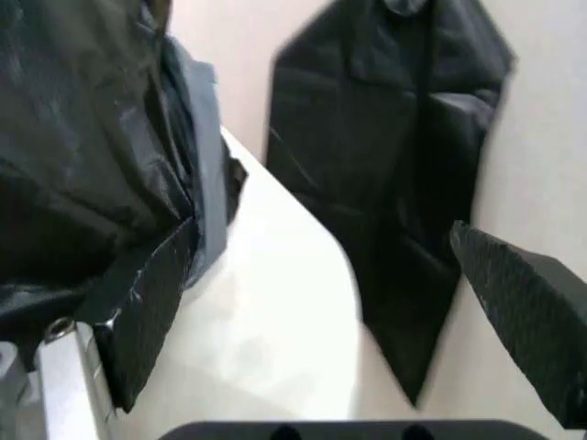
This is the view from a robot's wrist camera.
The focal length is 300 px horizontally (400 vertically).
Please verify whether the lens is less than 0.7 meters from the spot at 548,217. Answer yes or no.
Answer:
yes
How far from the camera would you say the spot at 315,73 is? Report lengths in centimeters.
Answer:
That's 38.7 centimeters.
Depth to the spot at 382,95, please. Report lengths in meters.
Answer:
Around 0.365 meters.
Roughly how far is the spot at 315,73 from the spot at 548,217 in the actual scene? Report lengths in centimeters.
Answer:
About 27.8 centimeters.
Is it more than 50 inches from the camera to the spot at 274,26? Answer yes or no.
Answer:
no
